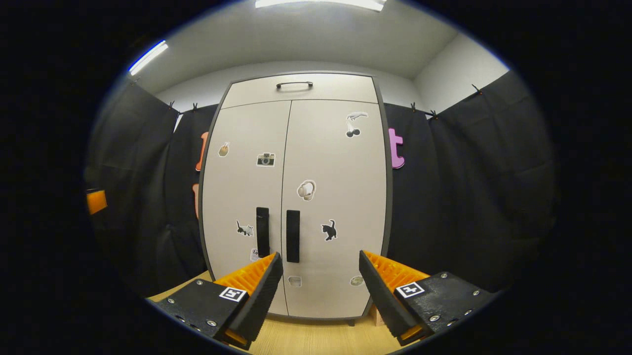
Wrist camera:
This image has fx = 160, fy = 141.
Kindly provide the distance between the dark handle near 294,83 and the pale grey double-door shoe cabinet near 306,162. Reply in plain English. I get 13.4 in.
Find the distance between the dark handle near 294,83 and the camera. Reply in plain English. Maybe 17.7 in.
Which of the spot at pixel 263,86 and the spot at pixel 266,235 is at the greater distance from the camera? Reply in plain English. My answer is the spot at pixel 263,86.
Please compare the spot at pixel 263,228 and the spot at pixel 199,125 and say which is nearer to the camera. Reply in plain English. The spot at pixel 263,228, I think.
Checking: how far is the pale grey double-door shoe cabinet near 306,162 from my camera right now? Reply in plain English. It's about 16.0 in away.
